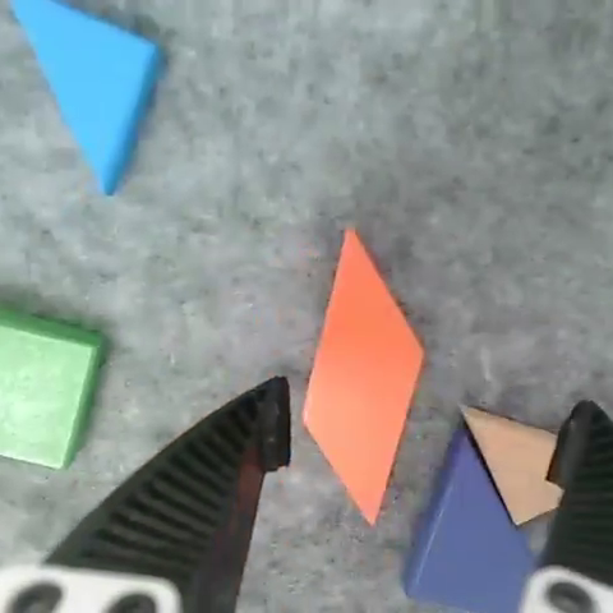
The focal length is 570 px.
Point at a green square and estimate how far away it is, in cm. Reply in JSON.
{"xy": [12, 381], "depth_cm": 14.1}
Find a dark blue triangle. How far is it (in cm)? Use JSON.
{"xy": [465, 542], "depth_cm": 15.5}
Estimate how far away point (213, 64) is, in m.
0.137
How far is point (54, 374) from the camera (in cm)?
14.1
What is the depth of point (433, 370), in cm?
15.2
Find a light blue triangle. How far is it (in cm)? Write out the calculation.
Pixel: (88, 78)
Opposite edges: (57, 99), (160, 51)
Apparent size = √((160 − 57)² + (99 − 51)²) = 114 px
Real size ≈ 2.6 cm
Distance = focal length × real size ÷ apparent size = 570 × 2.6 ÷ 114 = 13.0 cm
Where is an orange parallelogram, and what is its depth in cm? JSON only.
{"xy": [363, 370], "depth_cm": 14.3}
